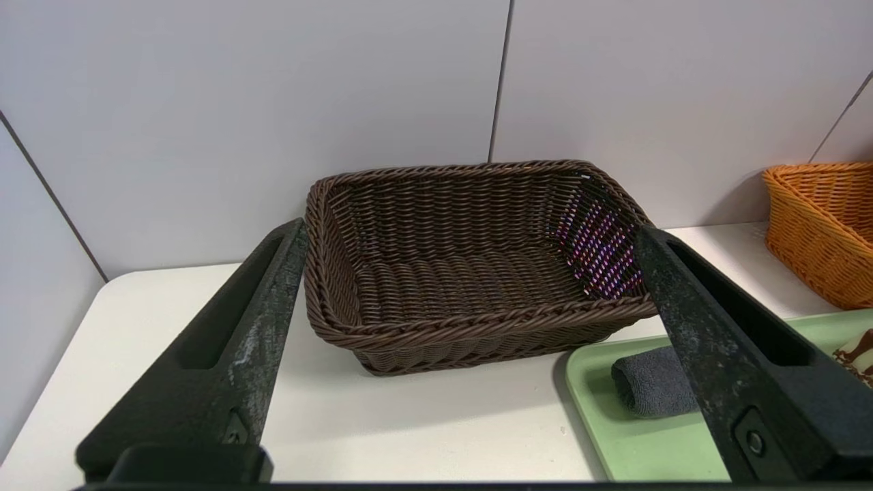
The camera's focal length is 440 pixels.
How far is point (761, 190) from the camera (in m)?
0.543
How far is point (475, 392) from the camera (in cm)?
37.0
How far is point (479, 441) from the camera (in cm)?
33.7
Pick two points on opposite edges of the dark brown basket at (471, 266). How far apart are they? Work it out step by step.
Actual size ≈ 18.9 cm
Edges: (471, 165), (485, 362)
Size in pixels = √((485 - 471)² + (362 - 165)²) = 197 px
